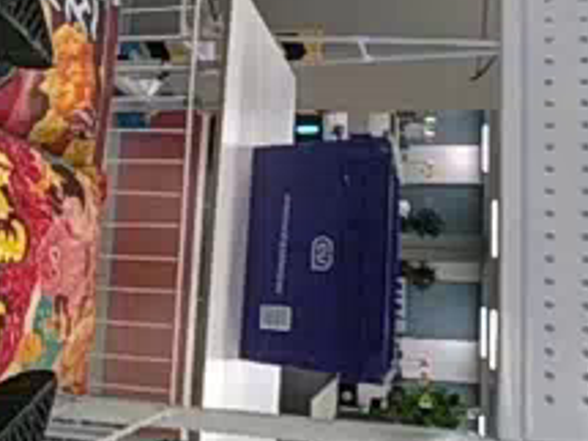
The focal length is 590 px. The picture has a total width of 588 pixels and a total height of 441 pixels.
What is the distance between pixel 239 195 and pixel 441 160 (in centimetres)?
581.1

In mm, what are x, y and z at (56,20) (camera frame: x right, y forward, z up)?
(-156, 384, 131)

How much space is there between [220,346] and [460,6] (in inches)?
65.79

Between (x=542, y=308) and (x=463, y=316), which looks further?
(x=463, y=316)

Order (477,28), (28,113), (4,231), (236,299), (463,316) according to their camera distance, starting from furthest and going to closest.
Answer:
(463,316), (477,28), (236,299), (28,113), (4,231)

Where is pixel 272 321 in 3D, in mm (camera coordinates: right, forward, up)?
(-47, 1264, -216)

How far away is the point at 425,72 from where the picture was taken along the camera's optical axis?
2385 mm

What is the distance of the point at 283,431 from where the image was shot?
443 millimetres

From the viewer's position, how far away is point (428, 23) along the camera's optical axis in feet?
7.360

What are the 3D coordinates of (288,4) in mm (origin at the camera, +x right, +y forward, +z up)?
(-23, 2395, 877)

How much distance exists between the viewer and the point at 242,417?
17.75 inches

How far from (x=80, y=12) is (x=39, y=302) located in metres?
0.207

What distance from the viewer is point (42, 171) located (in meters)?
0.375

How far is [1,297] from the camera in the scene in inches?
12.70

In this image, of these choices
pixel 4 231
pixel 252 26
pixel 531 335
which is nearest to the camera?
pixel 4 231

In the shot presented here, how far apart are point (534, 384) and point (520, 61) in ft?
0.772

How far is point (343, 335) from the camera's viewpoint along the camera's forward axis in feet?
3.992

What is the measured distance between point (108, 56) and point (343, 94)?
2.289m

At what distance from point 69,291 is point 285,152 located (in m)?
0.994

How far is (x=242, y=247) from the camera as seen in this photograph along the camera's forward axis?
129.3cm

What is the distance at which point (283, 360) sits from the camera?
4.063 feet

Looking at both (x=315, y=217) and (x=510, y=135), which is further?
(x=315, y=217)

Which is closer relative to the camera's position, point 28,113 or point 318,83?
point 28,113
